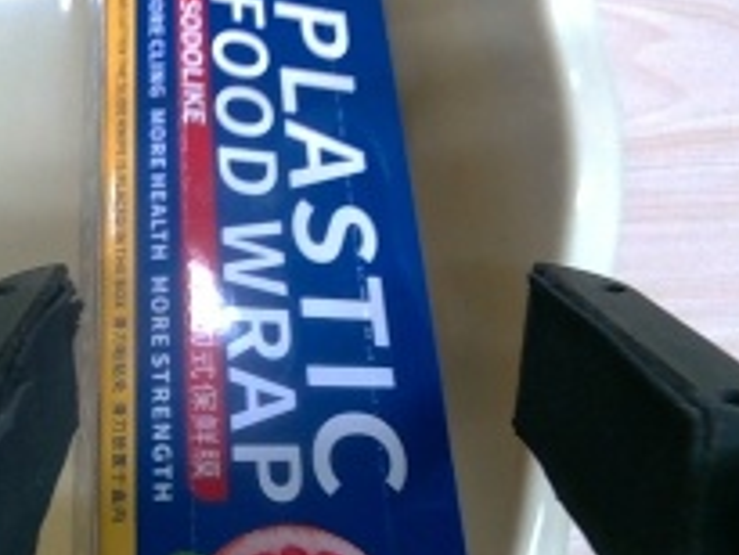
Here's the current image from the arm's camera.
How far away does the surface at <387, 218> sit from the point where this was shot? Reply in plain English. The surface at <387, 218> lies at roughly 11.4 cm from the camera.
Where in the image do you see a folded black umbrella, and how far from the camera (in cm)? I don't see the folded black umbrella anywhere in the frame.
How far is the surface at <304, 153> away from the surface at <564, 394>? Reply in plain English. As the crow flies, the surface at <304, 153> to the surface at <564, 394> is 4.7 cm.
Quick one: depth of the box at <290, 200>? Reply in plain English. The camera is separated from the box at <290, 200> by 10.6 cm.
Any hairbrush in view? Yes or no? No
